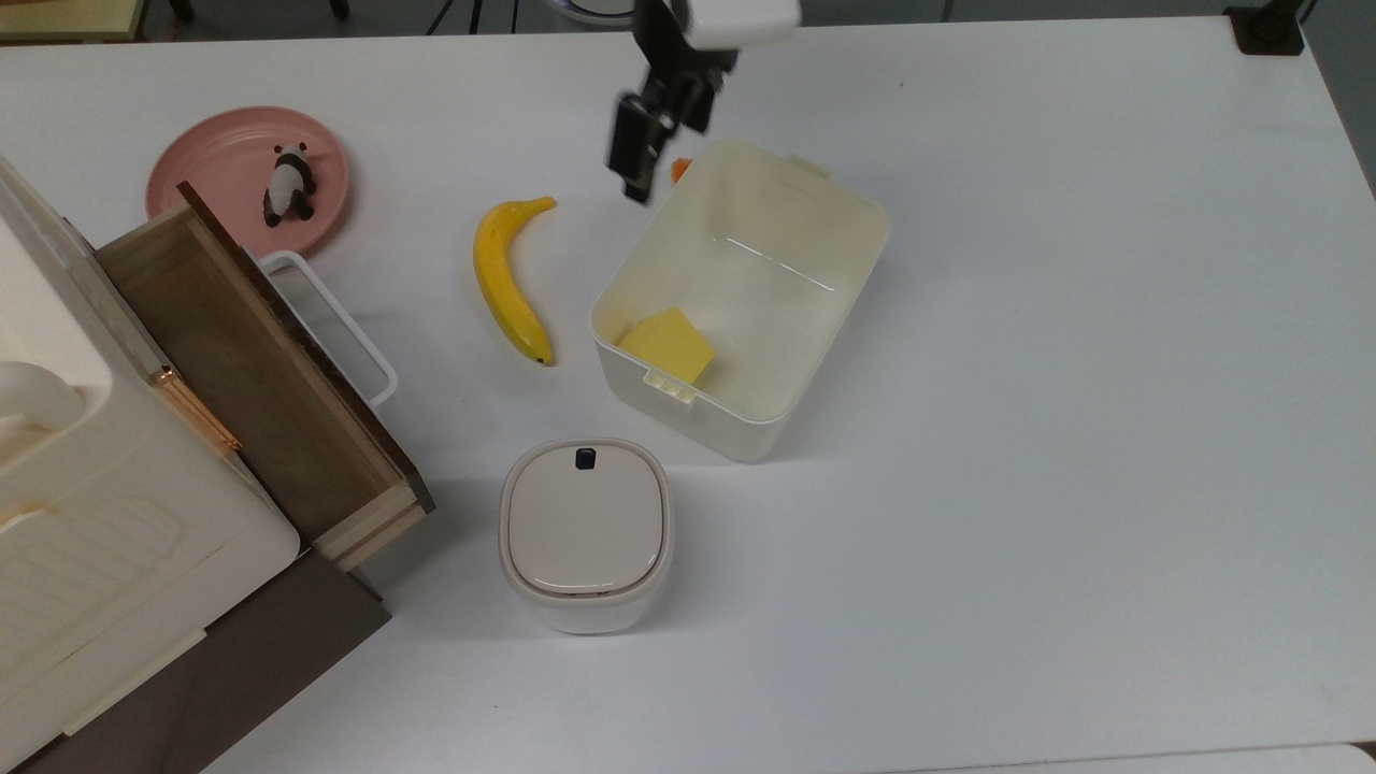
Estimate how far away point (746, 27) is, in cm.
53.4
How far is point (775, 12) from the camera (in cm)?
53.2
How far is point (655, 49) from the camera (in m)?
0.609
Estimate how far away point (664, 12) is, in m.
0.584
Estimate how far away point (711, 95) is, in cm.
72.0
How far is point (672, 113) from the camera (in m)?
0.646
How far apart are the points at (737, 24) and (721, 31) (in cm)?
1.0
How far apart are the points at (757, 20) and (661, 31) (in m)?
0.086
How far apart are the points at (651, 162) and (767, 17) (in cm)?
15.1
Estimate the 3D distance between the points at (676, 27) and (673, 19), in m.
0.005
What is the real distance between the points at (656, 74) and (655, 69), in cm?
0.4
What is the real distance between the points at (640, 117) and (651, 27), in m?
0.055
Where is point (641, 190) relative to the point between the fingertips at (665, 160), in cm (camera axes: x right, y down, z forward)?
-1.7, 3.1, -4.2
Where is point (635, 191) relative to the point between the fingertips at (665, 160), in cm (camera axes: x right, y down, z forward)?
-2.0, 3.2, -4.3
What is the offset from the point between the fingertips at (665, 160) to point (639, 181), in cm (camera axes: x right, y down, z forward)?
-1.8, 2.7, -5.3
